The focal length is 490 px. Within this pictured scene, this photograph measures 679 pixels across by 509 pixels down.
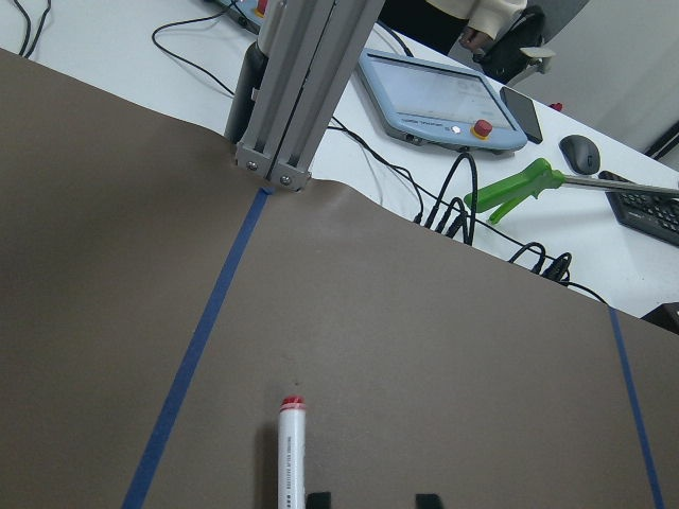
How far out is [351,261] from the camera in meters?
0.44

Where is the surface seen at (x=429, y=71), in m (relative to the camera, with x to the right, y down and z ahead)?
(0.166, -0.343, 0.912)

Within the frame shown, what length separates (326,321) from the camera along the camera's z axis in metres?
0.39

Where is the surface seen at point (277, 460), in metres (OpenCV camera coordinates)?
(-0.039, 0.129, 0.310)

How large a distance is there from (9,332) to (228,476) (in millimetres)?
158

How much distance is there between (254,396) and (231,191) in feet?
0.61

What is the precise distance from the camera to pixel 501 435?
38.9 cm

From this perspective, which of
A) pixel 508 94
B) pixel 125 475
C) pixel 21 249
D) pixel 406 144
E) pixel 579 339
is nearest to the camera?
pixel 125 475

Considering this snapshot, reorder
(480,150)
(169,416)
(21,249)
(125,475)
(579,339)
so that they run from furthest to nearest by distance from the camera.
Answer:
(480,150)
(579,339)
(21,249)
(169,416)
(125,475)

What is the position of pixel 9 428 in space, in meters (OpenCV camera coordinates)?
(-0.179, 0.094, 0.266)

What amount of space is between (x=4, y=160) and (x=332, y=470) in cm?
32.6

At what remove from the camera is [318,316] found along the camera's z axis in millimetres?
390

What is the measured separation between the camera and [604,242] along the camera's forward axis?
2.747ft

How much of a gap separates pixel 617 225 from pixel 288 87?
0.75 m

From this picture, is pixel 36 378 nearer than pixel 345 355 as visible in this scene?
Yes

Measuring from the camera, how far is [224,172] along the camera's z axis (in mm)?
444

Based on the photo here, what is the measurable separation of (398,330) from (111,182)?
0.26 m

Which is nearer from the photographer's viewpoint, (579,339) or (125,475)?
(125,475)

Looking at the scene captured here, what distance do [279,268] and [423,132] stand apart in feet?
1.52

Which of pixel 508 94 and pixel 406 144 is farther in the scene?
pixel 508 94

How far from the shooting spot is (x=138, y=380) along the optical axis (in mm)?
308

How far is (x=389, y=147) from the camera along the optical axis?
0.77m

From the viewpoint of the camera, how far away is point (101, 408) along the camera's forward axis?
0.950 feet
